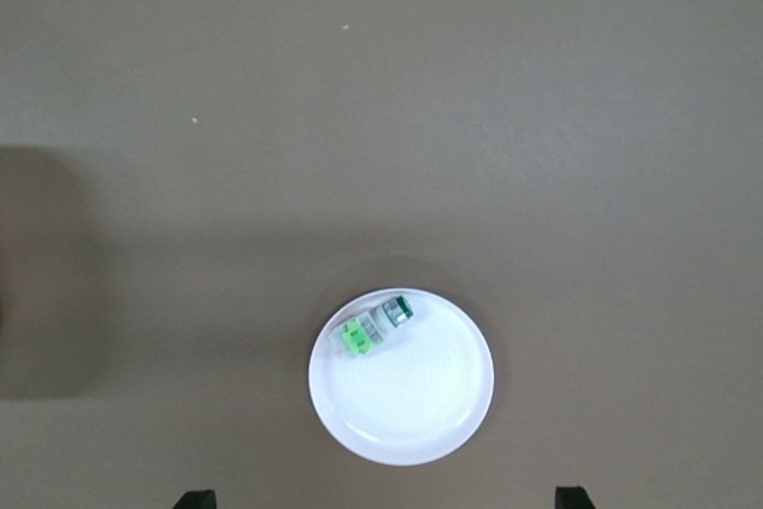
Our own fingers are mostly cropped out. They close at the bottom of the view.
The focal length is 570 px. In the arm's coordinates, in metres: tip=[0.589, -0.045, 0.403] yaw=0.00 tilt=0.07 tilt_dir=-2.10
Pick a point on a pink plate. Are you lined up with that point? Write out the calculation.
Pink plate: at (436, 422)
Going straight down, the gripper lands at: (425, 276)
Gap right in the picture ≈ 0.011 m
Gap up in the picture ≈ -0.153 m
Picture right, in the arm's axes = (cos(yaw), sin(yaw)) = (cos(0.00), sin(0.00)) = (1.000, 0.000)
Picture up, in the arm's axes = (-sin(yaw), cos(yaw)) = (0.000, 1.000)
Move = gap right · picture right + gap up · picture up = 0.011 · (1.000, 0.000) + (-0.153) · (0.000, 1.000) = (0.011, -0.153) m
New position = tip + move = (0.589, -0.045) + (0.011, -0.153) = (0.600, -0.198) m
Length of the move = √(0.011² + (-0.153)²) = 0.153 m
Lined up (within 0.02 m)? 0.153 ≥ 0.02, so no
